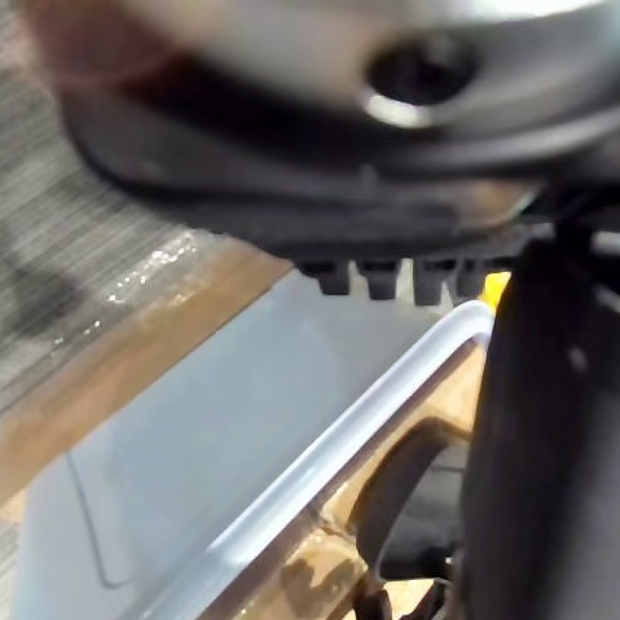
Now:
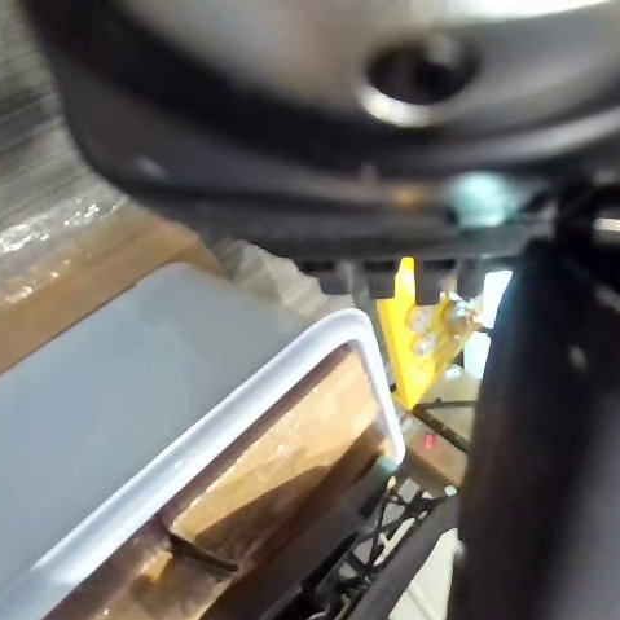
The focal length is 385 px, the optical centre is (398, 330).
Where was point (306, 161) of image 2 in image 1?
on the gripper
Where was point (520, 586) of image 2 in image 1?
on the gripper
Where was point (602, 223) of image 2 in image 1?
moved
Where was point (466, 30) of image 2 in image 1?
moved
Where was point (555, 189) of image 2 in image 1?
on the gripper
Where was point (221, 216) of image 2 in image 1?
on the gripper
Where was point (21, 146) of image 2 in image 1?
hidden
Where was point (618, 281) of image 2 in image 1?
on the gripper
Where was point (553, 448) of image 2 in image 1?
on the gripper
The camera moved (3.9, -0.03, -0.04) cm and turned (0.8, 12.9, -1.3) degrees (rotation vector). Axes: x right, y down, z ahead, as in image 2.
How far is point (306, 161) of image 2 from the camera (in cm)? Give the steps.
Same point in image 1: it moves with the camera, so can't triangulate
Depth by eye ≈ 4.6 cm
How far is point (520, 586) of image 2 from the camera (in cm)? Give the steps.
Same point in image 1: it moves with the camera, so can't triangulate
Depth by eye ≈ 6.2 cm
